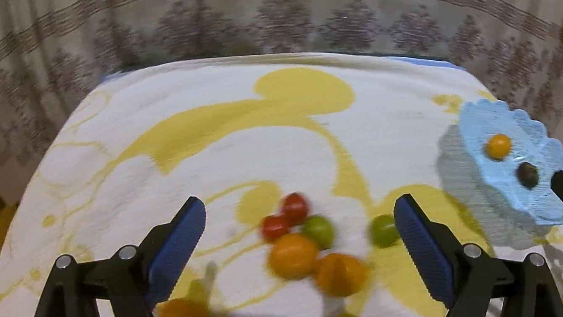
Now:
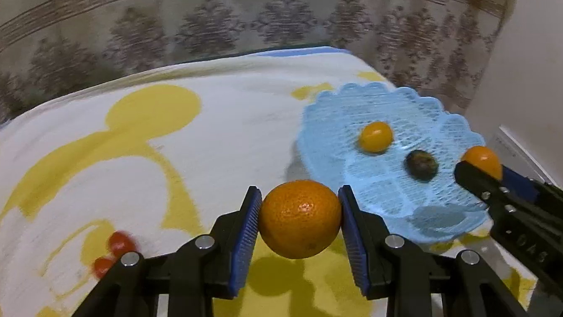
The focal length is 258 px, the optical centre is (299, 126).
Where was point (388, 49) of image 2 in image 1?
[497, 74]
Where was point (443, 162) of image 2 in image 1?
[541, 176]
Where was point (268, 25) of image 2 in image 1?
[401, 33]
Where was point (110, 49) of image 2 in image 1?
[254, 25]
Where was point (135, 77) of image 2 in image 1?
[280, 57]
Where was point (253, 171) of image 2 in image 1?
[410, 158]
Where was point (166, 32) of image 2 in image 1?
[312, 21]
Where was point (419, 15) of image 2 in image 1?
[524, 46]
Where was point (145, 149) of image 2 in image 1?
[308, 123]
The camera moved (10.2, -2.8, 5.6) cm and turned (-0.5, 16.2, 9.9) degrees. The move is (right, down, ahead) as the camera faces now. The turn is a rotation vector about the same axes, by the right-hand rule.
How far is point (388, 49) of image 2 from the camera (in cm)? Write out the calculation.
Match in image 1: (497, 74)
Lens distortion: too large to triangulate
Depth ~ 53.0 cm
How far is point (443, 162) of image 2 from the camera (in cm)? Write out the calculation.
Match in image 1: (541, 176)
Lens distortion: too large to triangulate
Depth ~ 27.5 cm
